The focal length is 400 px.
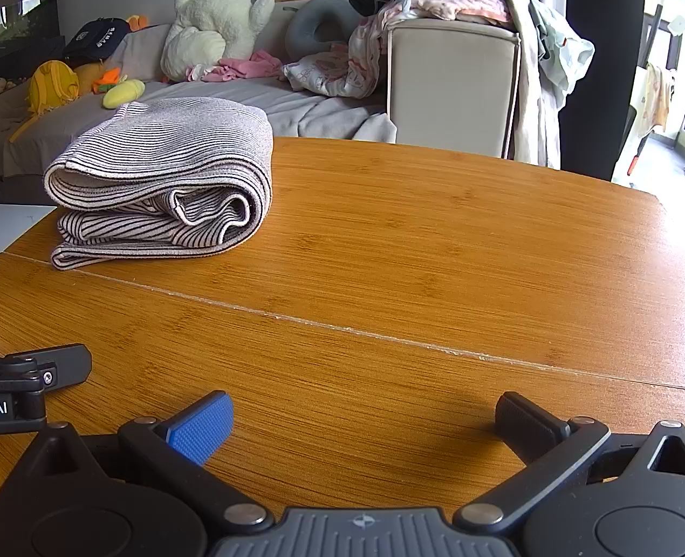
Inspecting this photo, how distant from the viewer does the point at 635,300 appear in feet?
0.639

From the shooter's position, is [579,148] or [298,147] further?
[579,148]

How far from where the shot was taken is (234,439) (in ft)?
0.465

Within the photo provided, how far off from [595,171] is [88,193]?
129.9 centimetres

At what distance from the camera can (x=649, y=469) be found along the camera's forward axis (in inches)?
2.16

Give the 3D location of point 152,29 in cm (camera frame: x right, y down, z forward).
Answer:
(-88.1, -114.7, 144.2)

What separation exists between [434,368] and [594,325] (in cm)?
9.5

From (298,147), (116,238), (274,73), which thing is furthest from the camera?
(274,73)

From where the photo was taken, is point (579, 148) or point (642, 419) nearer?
point (642, 419)

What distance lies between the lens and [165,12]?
1.518 meters

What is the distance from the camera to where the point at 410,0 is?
0.611 meters

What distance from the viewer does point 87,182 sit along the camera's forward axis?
0.698ft

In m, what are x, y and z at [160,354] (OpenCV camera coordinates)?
(-0.088, 0.035, 0.177)

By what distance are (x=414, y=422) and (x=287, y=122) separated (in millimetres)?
779

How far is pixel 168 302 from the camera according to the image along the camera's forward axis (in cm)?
20.7

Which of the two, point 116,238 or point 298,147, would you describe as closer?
point 116,238

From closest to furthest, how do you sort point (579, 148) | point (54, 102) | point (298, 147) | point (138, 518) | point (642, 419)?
point (138, 518), point (642, 419), point (298, 147), point (579, 148), point (54, 102)

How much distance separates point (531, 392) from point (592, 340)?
0.054m

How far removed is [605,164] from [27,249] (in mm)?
1378

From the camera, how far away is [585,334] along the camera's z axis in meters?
0.177

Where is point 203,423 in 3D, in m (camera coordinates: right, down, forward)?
(-0.040, 0.040, 0.104)

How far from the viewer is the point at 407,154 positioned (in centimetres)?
36.7

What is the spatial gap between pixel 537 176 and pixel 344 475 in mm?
318
